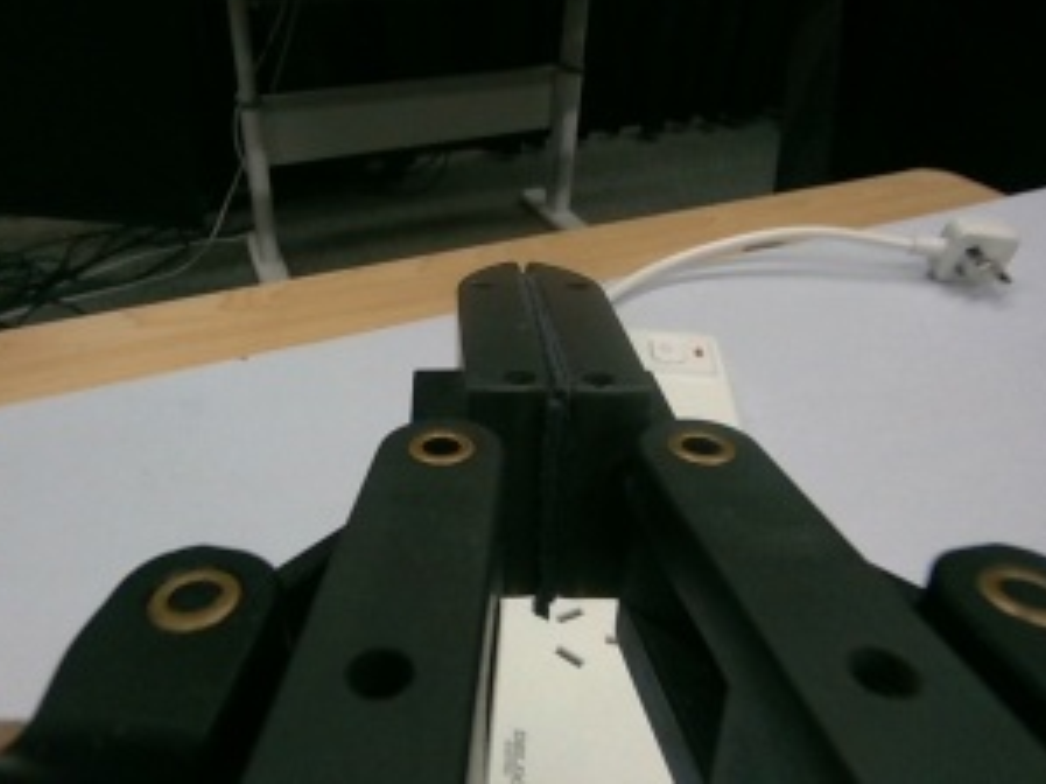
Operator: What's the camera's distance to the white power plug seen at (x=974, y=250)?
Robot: around 42.5 centimetres
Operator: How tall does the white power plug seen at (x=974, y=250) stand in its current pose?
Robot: around 3.6 centimetres
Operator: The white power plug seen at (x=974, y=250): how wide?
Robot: around 3.9 centimetres
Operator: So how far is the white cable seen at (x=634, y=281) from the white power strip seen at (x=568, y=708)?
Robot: around 26.5 centimetres
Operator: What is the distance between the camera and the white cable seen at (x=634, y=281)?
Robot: around 41.8 centimetres
